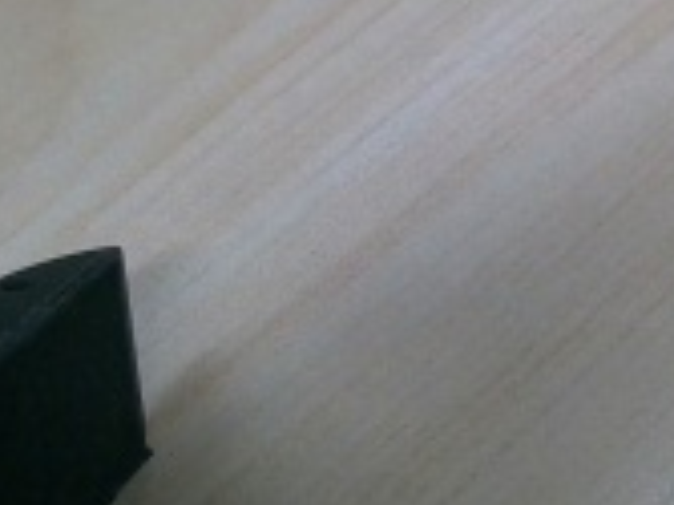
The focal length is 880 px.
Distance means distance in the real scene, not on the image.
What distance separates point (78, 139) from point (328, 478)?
5.6 cm

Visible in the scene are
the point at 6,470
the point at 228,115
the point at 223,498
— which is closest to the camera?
the point at 6,470

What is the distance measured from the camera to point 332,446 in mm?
98

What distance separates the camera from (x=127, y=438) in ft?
0.306

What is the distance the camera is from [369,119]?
0.116 m

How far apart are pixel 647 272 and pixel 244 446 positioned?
51 millimetres

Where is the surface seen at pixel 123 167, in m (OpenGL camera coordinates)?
(-0.027, 0.011, -0.118)

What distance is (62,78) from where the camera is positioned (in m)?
0.126

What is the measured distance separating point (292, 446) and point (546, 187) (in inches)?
1.72

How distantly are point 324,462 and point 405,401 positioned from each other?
0.036 feet

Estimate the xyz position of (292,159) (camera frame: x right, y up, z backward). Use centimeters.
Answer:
(-0.5, 1.2, -11.5)

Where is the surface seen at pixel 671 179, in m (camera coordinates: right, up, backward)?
(0.043, 0.009, -0.106)

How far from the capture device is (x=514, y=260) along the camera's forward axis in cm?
10.4

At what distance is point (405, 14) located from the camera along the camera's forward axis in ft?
0.402

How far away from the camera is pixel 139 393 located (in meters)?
0.100

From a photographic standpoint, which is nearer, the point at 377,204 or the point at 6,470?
the point at 6,470

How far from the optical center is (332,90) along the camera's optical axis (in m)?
0.119

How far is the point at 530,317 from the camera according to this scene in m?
0.101

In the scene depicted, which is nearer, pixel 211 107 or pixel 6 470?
pixel 6 470

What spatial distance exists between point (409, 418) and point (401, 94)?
0.143 feet

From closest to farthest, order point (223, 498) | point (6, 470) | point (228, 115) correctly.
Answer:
point (6, 470) < point (223, 498) < point (228, 115)

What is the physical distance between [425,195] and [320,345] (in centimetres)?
2.3

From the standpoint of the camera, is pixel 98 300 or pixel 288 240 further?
pixel 288 240
